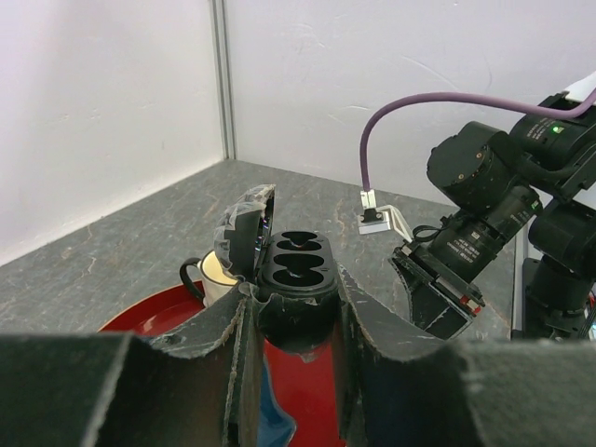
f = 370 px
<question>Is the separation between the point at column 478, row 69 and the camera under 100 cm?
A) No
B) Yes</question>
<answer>B) Yes</answer>
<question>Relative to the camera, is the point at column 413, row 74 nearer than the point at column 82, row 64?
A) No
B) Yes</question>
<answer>A) No</answer>
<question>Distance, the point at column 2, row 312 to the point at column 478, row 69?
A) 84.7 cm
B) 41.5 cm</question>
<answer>A) 84.7 cm</answer>
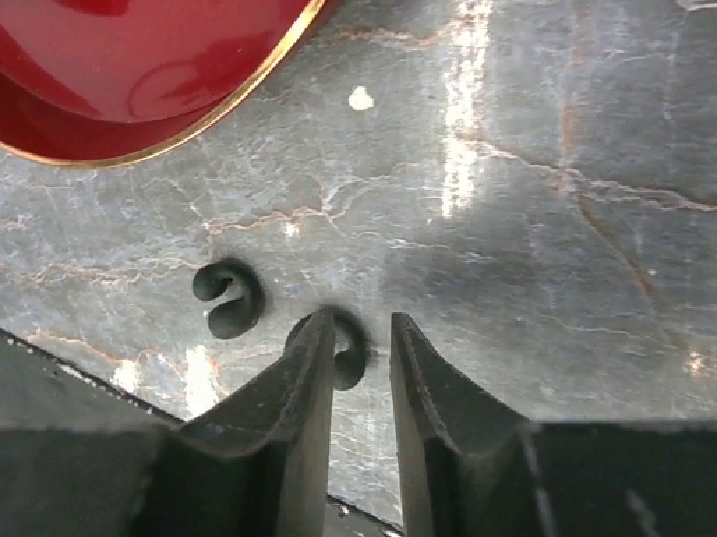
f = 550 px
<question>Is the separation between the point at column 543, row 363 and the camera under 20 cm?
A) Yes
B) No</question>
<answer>A) Yes</answer>
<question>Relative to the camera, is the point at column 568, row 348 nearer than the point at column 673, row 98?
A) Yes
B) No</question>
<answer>B) No</answer>
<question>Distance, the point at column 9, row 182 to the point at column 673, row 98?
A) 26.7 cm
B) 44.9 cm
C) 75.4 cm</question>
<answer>A) 26.7 cm</answer>
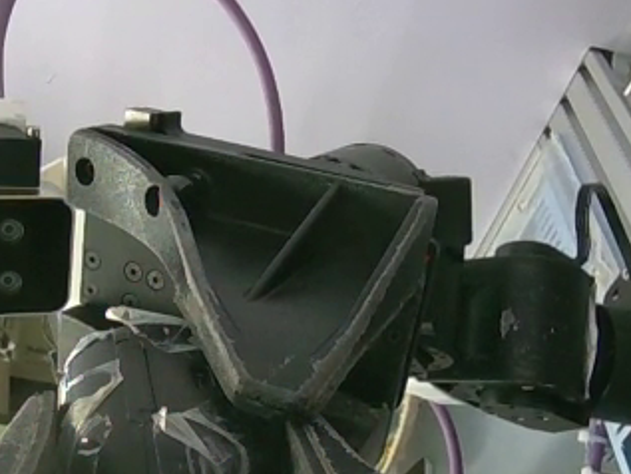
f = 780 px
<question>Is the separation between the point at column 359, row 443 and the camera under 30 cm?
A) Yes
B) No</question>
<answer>A) Yes</answer>
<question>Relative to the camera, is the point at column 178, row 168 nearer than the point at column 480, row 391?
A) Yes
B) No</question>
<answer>A) Yes</answer>
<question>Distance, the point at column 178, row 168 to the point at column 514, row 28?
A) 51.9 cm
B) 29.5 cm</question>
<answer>A) 51.9 cm</answer>
